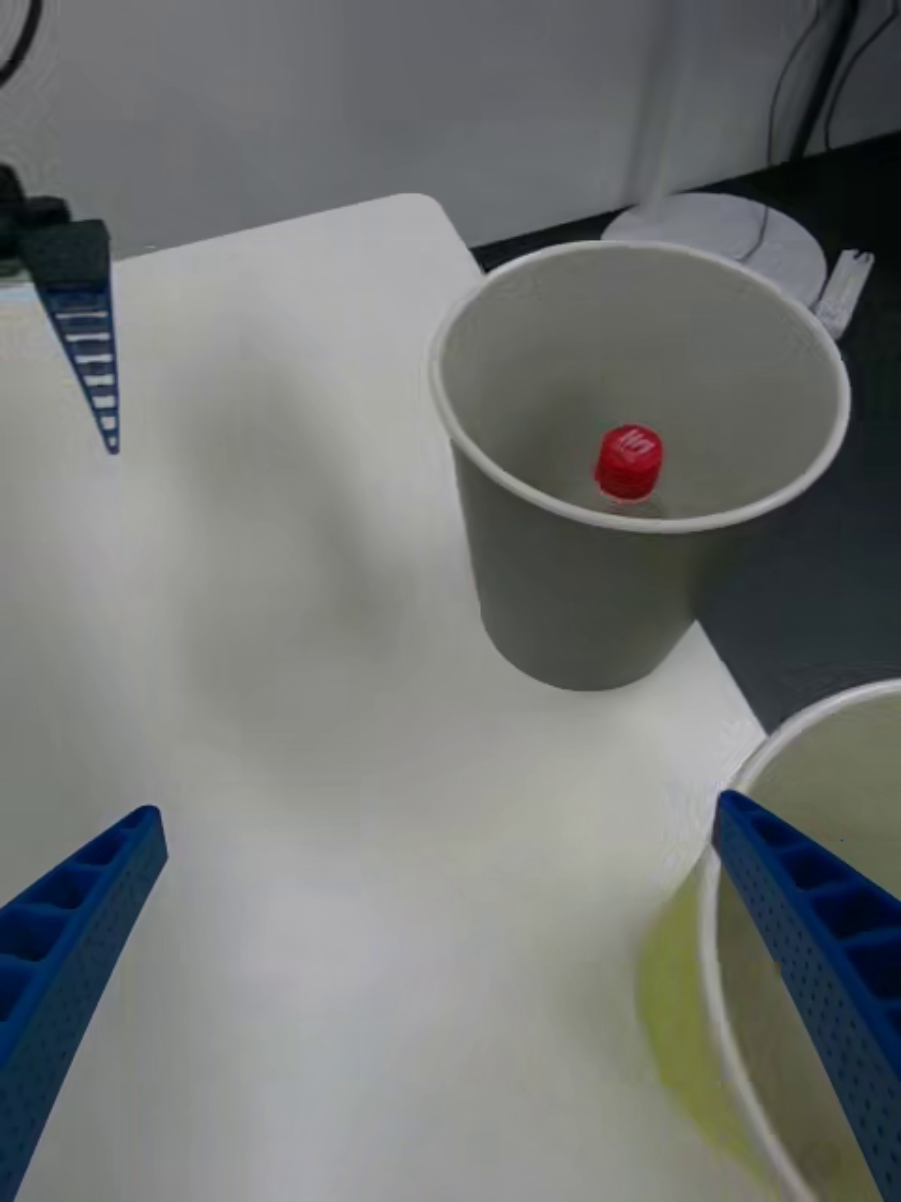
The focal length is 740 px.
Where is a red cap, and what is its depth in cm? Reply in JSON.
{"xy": [627, 461], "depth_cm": 34.2}
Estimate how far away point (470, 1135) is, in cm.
39.9
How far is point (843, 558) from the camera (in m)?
1.447
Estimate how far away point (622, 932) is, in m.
0.449
